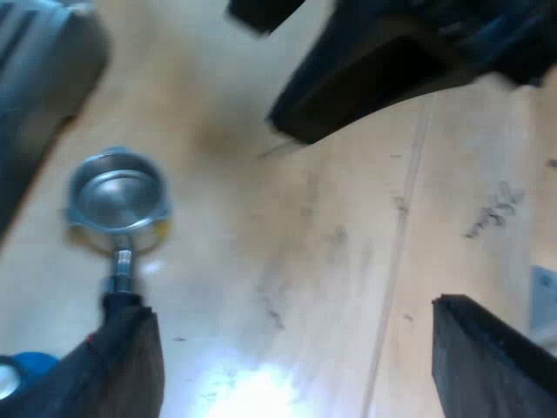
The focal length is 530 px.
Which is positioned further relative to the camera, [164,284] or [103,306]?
[164,284]

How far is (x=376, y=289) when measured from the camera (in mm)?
368

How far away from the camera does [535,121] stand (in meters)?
0.464

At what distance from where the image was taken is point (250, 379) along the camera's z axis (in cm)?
32.8

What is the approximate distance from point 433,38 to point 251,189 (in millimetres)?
237

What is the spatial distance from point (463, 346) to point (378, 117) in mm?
348

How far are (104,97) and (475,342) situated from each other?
1.172 feet

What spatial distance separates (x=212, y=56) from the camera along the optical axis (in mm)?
427

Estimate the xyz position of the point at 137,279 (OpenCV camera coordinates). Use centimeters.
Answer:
(-9.5, 3.7, 34.0)

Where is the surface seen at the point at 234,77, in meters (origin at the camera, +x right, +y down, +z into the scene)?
(-0.040, -0.115, 0.421)

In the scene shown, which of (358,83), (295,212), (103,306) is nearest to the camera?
(358,83)

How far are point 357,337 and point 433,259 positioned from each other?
0.281 feet

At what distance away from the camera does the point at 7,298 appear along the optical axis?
1.052 feet

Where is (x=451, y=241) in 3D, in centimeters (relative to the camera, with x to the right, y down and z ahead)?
(12.4, 1.4, 39.5)

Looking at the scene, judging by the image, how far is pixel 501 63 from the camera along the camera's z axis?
0.150 m

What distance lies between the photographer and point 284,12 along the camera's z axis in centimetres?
24.5

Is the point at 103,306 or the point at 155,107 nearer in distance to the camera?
the point at 103,306

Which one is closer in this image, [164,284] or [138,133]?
[164,284]

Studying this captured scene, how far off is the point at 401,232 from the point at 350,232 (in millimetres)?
40

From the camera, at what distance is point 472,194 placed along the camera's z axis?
417mm

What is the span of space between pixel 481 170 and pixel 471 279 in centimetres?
9.7

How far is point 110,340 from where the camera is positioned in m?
0.097

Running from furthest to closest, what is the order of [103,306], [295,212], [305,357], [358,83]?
[295,212]
[305,357]
[103,306]
[358,83]
